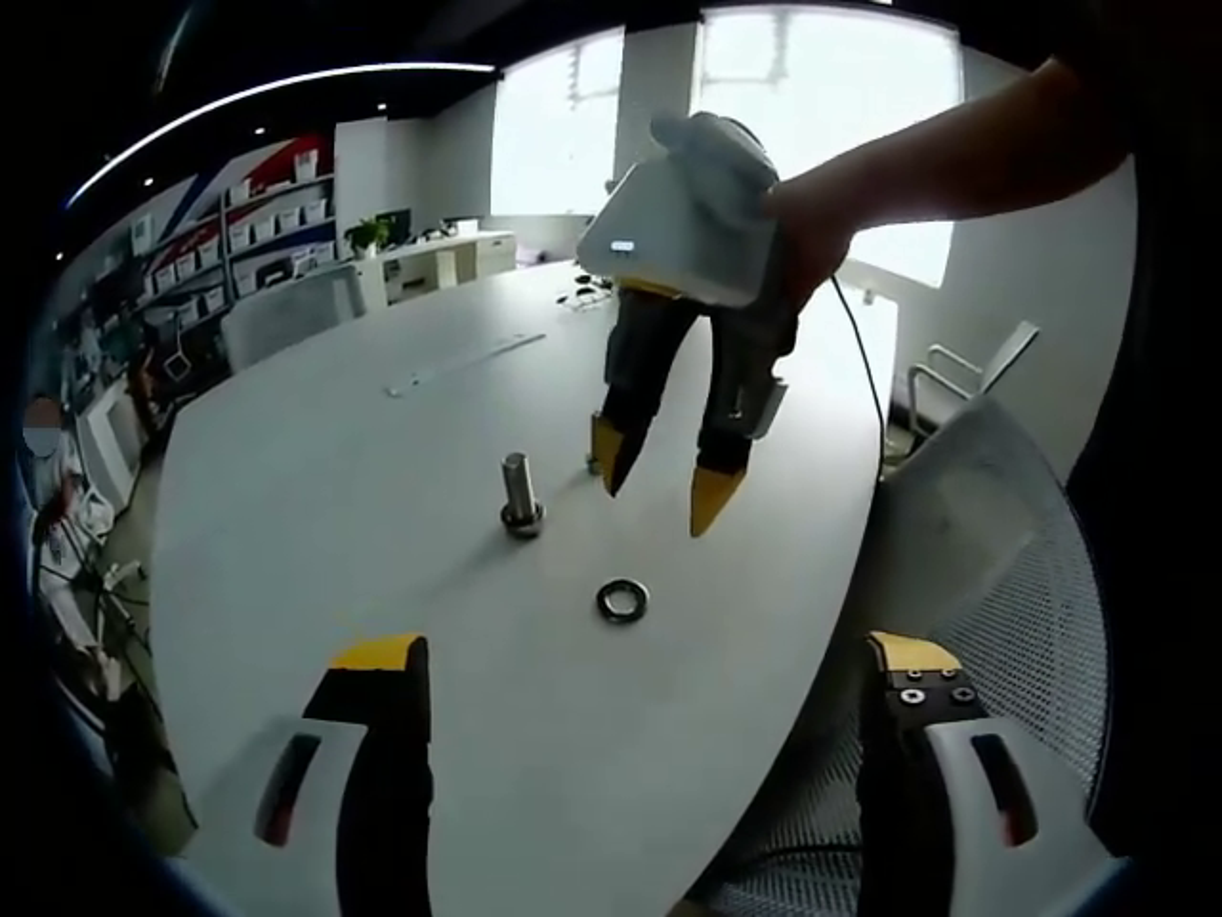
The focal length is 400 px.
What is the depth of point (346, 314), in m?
0.858
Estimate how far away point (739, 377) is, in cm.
18.3
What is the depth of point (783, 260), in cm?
17.0
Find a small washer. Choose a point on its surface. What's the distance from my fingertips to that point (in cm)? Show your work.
Where the fingertips would meet: pixel (642, 656), depth ≈ 11.6 cm
Small washer: pixel (631, 587), depth ≈ 27.5 cm
Forward = object depth - fingertip depth = 27.5 - 11.6 = 15.9 cm
Right of the fingertips ≈ -0.4 cm
Down from the fingertips ≈ 2.6 cm
Distance = √(forward² + right² + down²) = √(15.9² + (-0.4)² + 2.6²) = 16.1 cm
